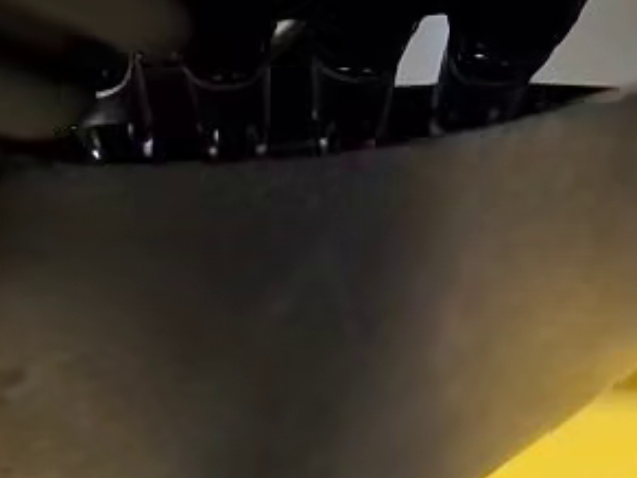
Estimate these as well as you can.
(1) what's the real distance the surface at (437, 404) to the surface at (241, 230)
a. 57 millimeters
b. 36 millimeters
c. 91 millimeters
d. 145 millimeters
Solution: b.
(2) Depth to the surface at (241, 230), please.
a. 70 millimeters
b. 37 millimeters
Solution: a.
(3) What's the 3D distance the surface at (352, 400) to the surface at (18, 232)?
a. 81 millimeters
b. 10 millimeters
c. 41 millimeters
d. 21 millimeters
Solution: c.
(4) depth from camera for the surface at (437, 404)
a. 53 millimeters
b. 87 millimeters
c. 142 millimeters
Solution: b.
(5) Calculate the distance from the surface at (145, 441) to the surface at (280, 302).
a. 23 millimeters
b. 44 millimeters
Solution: a.
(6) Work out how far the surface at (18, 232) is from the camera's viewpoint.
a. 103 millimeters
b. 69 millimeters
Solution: b.
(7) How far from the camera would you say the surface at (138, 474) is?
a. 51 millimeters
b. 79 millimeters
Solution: b.
